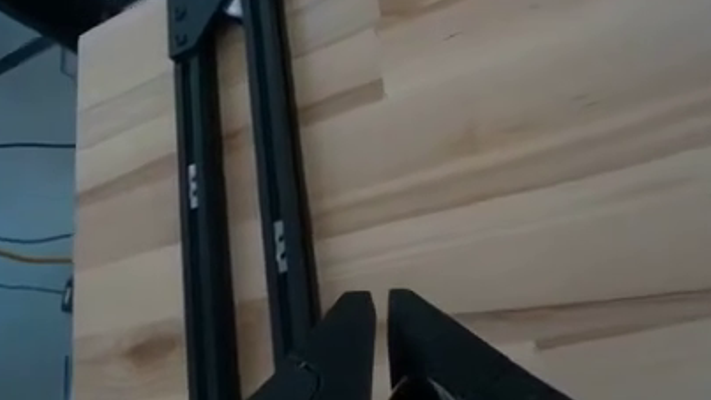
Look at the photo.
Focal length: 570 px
Depth check: which is nearer the camera, the spot at pixel (576, 346) or the spot at pixel (184, 367)?
Answer:
I'd say the spot at pixel (576, 346).
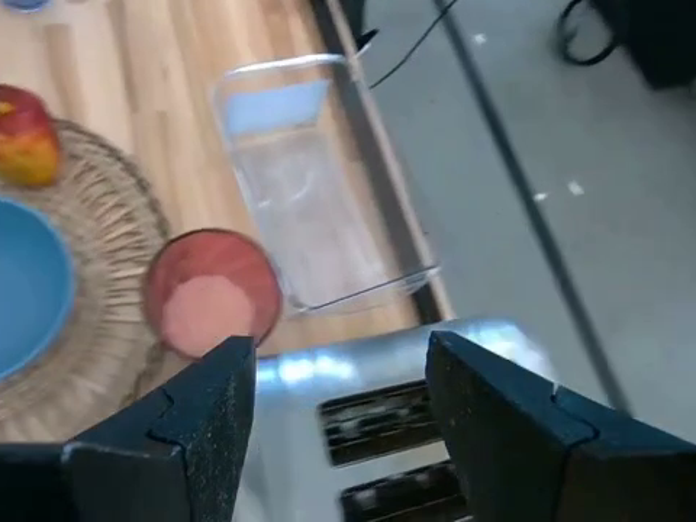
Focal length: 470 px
Depth check: which is nearer the camera, the spot at pixel (210, 319) or the spot at pixel (326, 52)?
Answer:
I'd say the spot at pixel (210, 319).
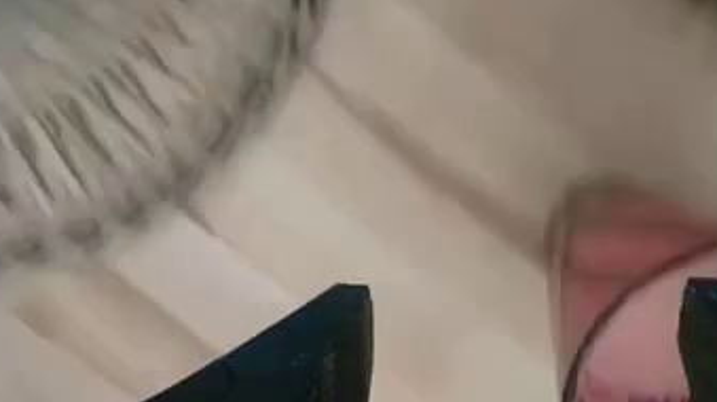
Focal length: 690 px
Depth check: which is nearer the camera, the spot at pixel (151, 384) or the spot at pixel (252, 360)?
Answer:
I'd say the spot at pixel (252, 360).
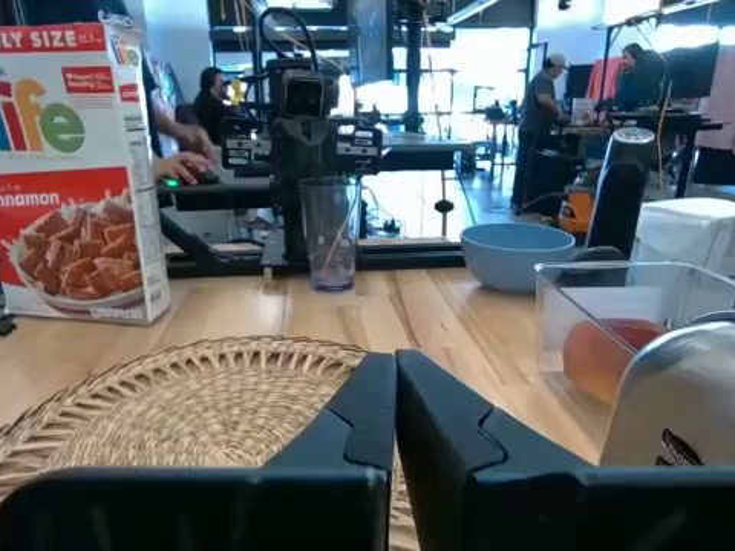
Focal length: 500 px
Depth check: which is nearer the camera, the spot at pixel (17, 58) or the spot at pixel (418, 430)?
Answer:
I'd say the spot at pixel (418, 430).
